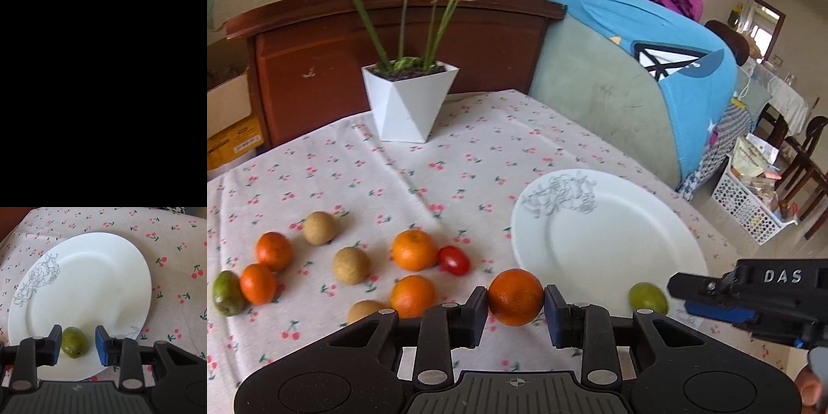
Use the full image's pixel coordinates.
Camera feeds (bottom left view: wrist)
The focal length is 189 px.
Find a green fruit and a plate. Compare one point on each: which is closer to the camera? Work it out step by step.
Green fruit: at (74, 342), depth ≈ 17.9 cm
Plate: at (104, 279), depth ≈ 22.8 cm
Compare the depths: 17.9 < 22.8
Answer: green fruit
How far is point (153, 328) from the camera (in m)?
0.17
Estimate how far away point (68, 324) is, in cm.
22.4
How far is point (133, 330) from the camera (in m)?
0.17
